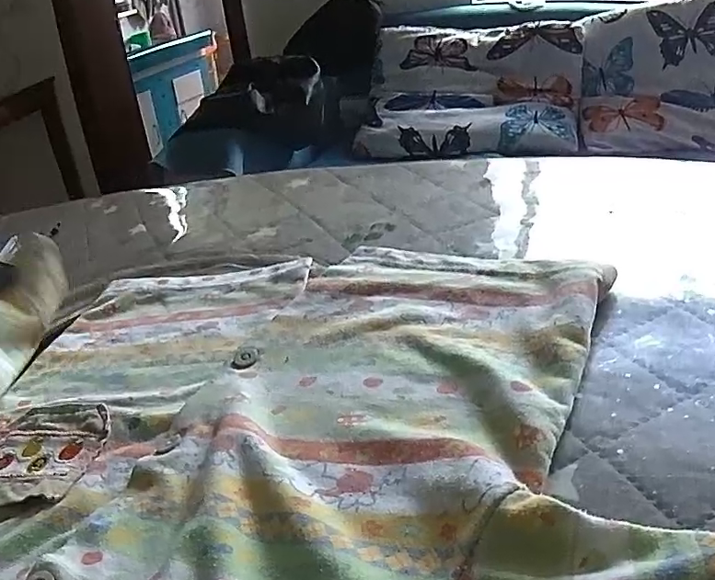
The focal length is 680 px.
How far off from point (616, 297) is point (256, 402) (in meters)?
0.191

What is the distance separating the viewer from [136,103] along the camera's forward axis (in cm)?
295.8

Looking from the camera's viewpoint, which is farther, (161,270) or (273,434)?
(161,270)

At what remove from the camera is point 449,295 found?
14.32 inches

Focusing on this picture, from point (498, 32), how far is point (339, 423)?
180.8 cm

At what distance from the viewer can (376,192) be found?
0.558 meters

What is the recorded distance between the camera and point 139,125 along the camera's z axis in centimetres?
298.1

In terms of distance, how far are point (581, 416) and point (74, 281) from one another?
0.424 metres

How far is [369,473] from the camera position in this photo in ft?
0.819

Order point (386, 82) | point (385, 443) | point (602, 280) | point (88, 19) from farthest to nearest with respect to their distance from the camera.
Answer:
1. point (88, 19)
2. point (386, 82)
3. point (602, 280)
4. point (385, 443)

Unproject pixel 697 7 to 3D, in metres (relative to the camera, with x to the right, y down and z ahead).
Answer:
(0.870, -0.829, 1.607)

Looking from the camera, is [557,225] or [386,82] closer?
[557,225]

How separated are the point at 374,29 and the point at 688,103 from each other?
919 mm

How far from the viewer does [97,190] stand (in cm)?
293.2

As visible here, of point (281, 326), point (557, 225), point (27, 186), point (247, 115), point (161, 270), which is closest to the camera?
point (281, 326)

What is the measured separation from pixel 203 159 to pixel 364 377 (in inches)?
54.95

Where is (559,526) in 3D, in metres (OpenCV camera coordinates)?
(0.060, 0.069, 0.188)

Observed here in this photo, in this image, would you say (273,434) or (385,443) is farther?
(273,434)

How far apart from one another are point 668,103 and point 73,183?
8.028ft

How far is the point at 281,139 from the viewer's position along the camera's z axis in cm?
171.6

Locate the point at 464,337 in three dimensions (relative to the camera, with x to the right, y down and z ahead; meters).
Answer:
(0.051, 0.023, 0.326)

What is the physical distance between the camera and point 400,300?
37.2cm

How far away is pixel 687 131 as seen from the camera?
1619 mm
